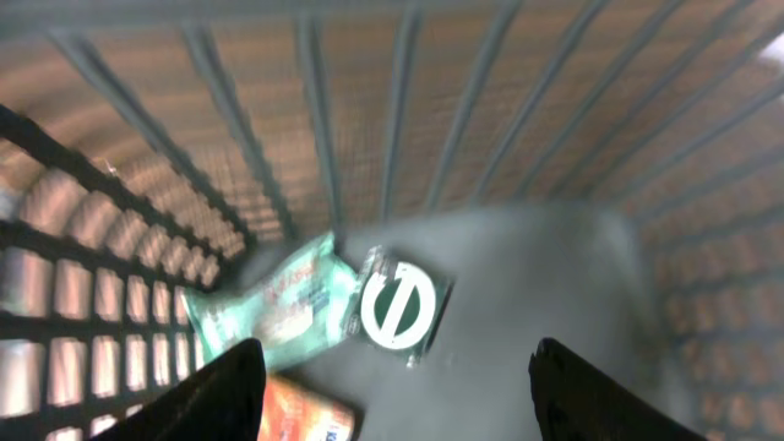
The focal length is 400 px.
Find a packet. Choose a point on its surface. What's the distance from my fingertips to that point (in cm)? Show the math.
Where the fingertips would meet: pixel (391, 361), depth ~ 9.5 cm
Packet: pixel (292, 311), depth ~ 28.0 cm
Forward = object depth - fingertip depth = 28.0 - 9.5 = 18.5 cm
Right of the fingertips ~ -7.2 cm
Down from the fingertips ~ 3.0 cm
Total distance = sqrt(forward**2 + right**2 + down**2) = sqrt(18.5**2 + (-7.2)**2 + 3.0**2) = 20.1 cm
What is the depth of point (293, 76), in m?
0.155
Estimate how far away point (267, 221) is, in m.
0.280
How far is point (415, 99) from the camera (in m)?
0.185
